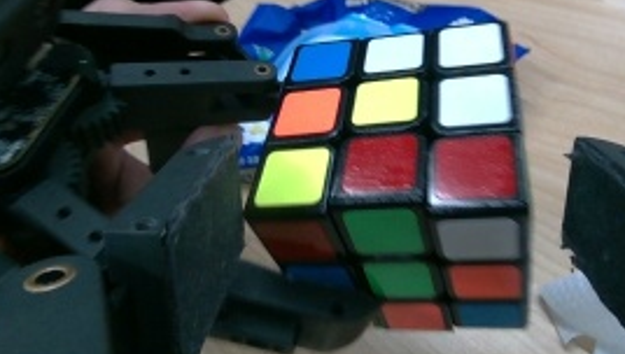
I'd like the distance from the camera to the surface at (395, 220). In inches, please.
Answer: About 4.0 inches
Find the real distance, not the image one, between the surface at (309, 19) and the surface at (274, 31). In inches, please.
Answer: About 1.1 inches
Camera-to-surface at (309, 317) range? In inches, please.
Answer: About 4.7 inches
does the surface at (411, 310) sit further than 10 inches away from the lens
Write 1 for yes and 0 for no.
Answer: 0
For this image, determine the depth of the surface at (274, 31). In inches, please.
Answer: About 14.1 inches
